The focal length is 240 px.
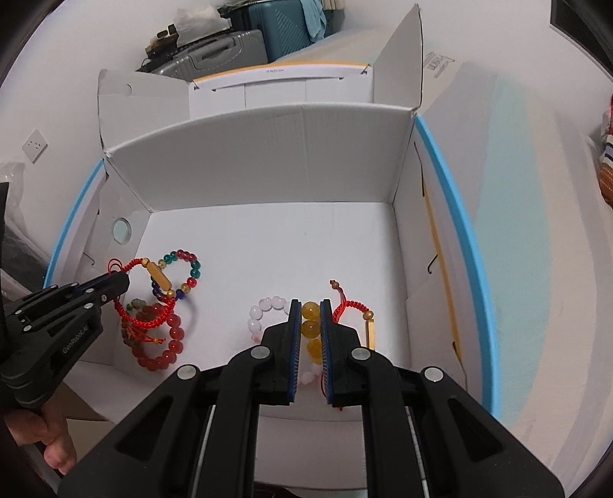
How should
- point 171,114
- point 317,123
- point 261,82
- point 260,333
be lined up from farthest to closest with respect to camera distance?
point 261,82, point 171,114, point 260,333, point 317,123

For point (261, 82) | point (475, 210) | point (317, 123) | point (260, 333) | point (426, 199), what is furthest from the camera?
point (261, 82)

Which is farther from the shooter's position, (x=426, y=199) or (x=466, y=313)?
(x=426, y=199)

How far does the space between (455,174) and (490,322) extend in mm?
280

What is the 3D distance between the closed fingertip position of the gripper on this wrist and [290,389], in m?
0.066

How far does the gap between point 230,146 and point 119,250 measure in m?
0.191

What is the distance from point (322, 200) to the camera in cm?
26.0

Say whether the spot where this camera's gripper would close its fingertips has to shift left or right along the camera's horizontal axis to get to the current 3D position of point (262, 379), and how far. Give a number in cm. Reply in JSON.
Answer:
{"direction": "left", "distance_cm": 1.8}

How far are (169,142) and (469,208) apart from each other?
13.89 inches

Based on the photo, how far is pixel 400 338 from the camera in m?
0.186

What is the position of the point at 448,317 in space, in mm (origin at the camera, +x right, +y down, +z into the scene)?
(78, 40, 117)

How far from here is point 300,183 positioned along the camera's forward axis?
238 millimetres

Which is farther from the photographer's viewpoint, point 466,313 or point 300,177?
point 300,177

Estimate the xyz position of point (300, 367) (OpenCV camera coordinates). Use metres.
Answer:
(-0.011, 0.099, 0.179)

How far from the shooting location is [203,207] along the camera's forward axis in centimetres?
27.3

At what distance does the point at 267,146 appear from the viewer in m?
0.198

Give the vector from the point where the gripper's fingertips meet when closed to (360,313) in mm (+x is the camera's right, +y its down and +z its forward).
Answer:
(41, 20, 70)

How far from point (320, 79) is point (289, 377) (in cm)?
42.1

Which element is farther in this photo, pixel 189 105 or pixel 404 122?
pixel 189 105

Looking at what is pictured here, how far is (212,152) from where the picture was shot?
0.201 m

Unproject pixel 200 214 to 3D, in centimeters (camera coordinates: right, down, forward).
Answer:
(-14.0, -4.4, 26.8)

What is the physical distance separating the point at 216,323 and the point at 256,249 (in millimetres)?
85

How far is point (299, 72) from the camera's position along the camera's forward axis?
1.053ft

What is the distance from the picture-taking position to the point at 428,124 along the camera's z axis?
362 millimetres

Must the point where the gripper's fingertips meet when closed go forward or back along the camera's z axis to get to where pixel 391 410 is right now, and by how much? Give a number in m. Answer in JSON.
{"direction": "back", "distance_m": 0.080}

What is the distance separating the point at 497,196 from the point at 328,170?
0.260m

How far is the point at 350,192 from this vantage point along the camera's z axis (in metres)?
0.246
